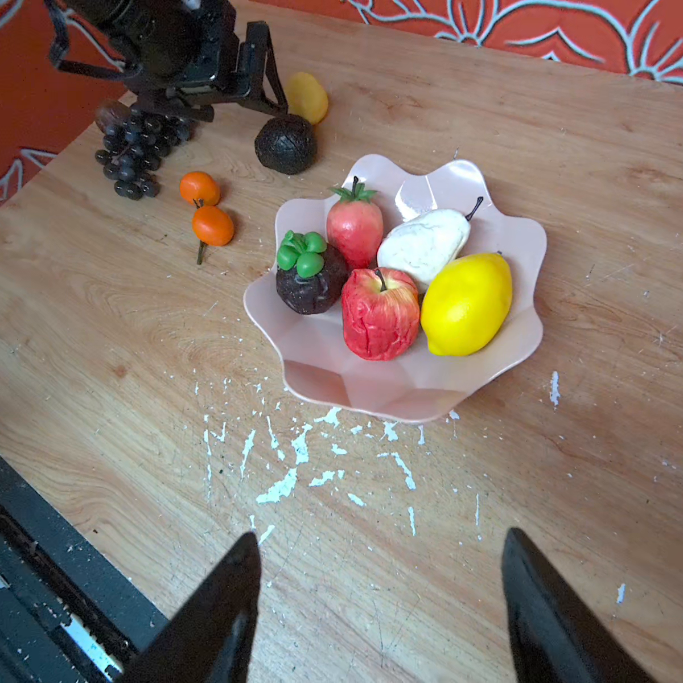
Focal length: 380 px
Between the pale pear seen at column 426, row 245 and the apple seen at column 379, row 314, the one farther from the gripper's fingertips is the pale pear.
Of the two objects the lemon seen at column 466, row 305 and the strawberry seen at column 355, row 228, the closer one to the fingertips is the lemon.
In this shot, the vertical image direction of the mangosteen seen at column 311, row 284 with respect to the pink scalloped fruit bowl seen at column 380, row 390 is up.
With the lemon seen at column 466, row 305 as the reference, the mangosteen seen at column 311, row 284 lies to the left in the picture.
